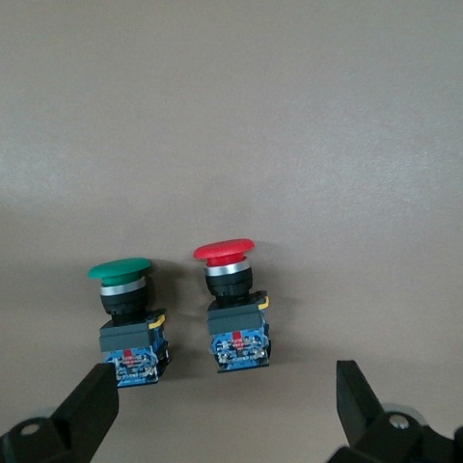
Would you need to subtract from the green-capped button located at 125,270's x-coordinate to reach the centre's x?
No
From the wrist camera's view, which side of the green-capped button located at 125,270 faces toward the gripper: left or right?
Right
